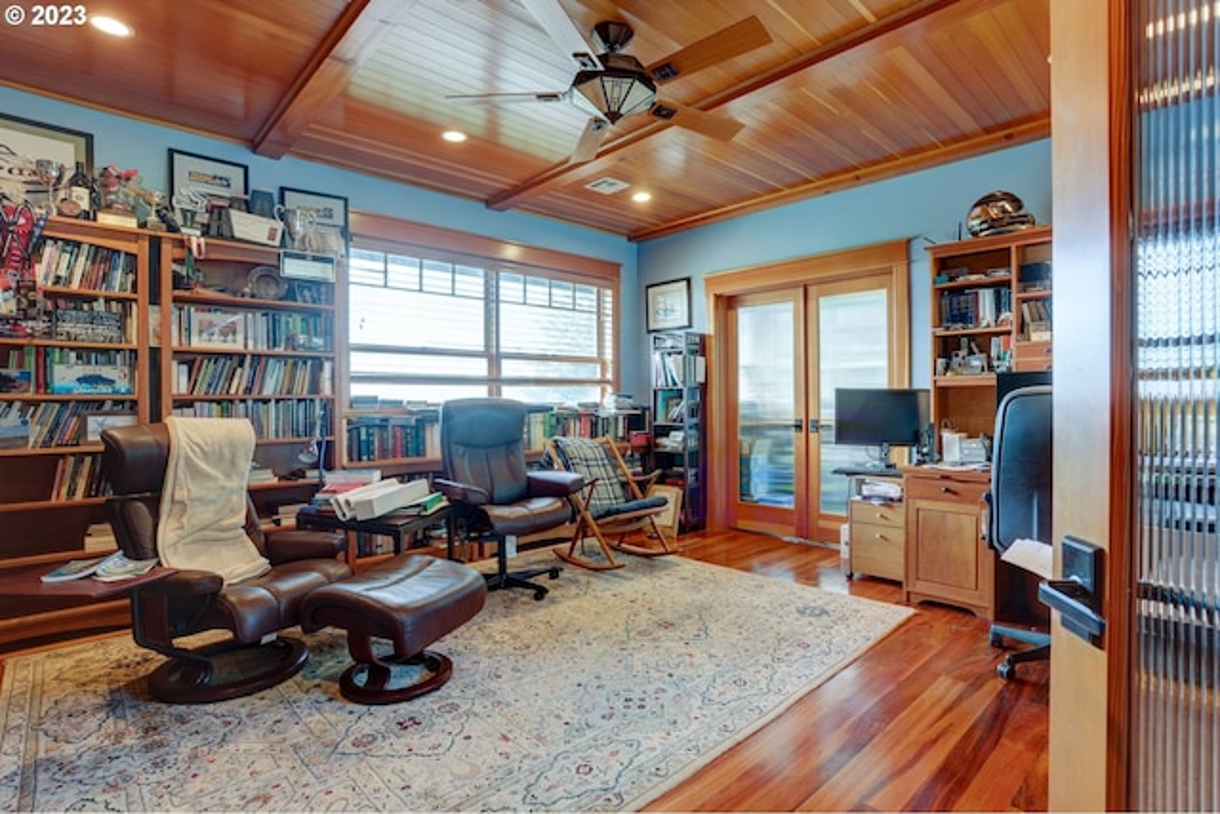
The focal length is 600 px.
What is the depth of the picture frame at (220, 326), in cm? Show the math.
Opposite edges: (189, 329), (245, 329)
True size ~ 31.2 cm
Apparent size = 245 - 189 = 56 px
Distance = focal length * true size / apparent size = 600 * 31.2 / 56 = 334.3 cm
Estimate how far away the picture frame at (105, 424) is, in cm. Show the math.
Opposite edges: (84, 426), (135, 424)
True size ~ 25.5 cm
Apparent size = sqrt((135 - 84)**2 + (426 - 424)**2) = 51 px
Distance = focal length * true size / apparent size = 600 * 25.5 / 51 = 300.0 cm
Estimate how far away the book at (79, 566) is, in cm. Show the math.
Opposite edges: (41, 580), (118, 554)
True size ~ 28.1 cm
Apparent size = sqrt((118 - 41)**2 + (580 - 554)**2) = 81 px
Distance = focal length * true size / apparent size = 600 * 28.1 / 81 = 208.1 cm
